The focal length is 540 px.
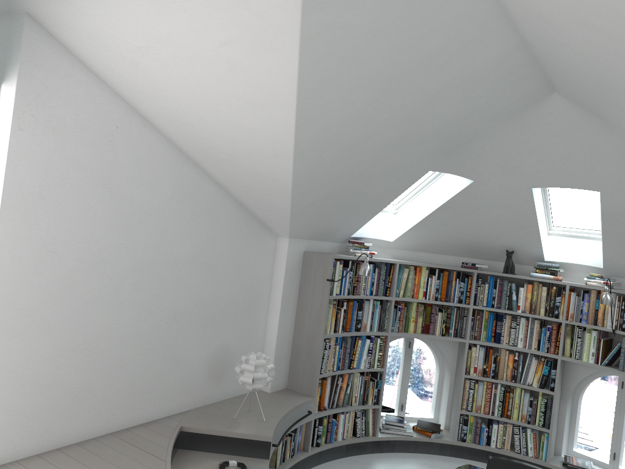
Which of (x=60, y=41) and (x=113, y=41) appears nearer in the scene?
(x=113, y=41)

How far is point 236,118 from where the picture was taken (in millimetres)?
3348

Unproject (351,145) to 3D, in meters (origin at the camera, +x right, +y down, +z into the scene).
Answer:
(0.27, -0.50, 3.72)

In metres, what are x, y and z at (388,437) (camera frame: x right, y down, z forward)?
(0.81, 2.35, 5.79)

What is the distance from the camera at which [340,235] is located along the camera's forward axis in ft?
18.3

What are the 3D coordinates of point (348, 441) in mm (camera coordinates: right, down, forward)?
(373, 2288, 5556)

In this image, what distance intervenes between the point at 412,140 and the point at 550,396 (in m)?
3.47

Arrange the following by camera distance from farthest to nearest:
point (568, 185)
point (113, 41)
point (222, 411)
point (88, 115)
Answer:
point (568, 185) → point (222, 411) → point (88, 115) → point (113, 41)

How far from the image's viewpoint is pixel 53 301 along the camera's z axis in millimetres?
3345

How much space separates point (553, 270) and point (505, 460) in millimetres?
2309

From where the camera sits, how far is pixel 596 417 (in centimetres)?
2502

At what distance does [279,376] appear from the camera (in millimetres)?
5217

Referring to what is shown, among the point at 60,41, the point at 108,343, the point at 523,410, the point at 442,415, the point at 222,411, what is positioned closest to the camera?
the point at 60,41

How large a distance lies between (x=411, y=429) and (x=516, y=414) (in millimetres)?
1131

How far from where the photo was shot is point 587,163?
457 centimetres

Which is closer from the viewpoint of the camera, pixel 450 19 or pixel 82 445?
pixel 450 19

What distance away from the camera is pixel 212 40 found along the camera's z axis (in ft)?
8.85

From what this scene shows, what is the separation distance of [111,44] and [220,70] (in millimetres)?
672

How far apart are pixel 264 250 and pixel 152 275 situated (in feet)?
4.29

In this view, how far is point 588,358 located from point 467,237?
1705 millimetres

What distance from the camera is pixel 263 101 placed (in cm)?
305

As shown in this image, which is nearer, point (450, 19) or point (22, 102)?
point (450, 19)

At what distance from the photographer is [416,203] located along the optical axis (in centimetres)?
573
